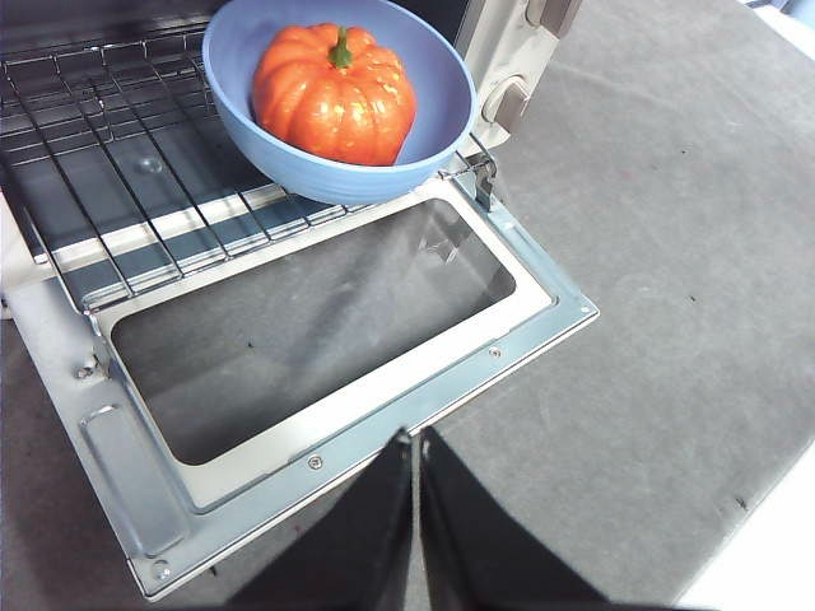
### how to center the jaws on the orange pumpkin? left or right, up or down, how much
0.042 m to the left and 0.069 m up, roughly.

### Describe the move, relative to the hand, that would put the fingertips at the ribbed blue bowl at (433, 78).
Roughly 0.010 m to the right, 0.078 m up and 0.254 m forward.

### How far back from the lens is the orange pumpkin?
Roughly 0.290 m.

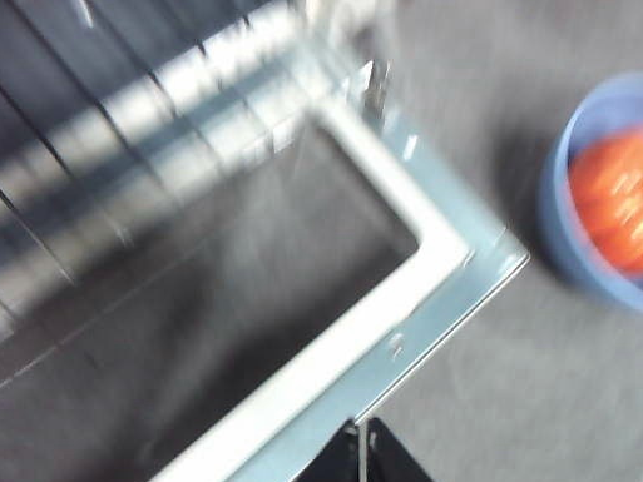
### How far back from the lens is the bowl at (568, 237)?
Roughly 0.308 m.

